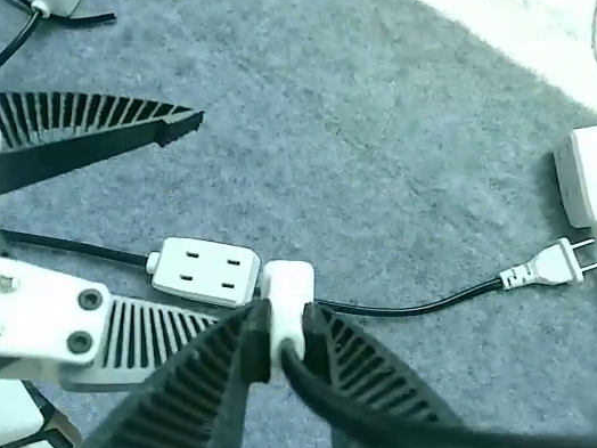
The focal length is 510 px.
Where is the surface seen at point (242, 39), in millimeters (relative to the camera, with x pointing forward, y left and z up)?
(316, 34, 113)

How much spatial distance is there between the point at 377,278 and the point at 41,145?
179mm

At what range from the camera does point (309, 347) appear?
0.117 metres

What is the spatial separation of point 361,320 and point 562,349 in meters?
0.102

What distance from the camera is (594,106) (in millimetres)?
290

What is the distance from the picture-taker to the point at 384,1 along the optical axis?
317 mm

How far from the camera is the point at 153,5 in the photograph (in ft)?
1.071

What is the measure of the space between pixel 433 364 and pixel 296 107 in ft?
0.529

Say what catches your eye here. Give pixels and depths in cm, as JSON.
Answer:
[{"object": "outlet socket", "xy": [204, 271], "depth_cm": 25.8}]

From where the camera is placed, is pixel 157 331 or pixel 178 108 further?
pixel 178 108

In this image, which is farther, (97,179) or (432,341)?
(97,179)

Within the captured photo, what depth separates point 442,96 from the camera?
0.298 m

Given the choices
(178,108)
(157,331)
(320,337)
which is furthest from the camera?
(178,108)

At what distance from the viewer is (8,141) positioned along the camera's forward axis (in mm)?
137

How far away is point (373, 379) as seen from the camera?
98mm

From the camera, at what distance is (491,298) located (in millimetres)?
265

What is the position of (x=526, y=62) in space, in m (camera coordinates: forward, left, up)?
(0.300, -0.136, 0.097)

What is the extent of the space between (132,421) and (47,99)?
0.102m
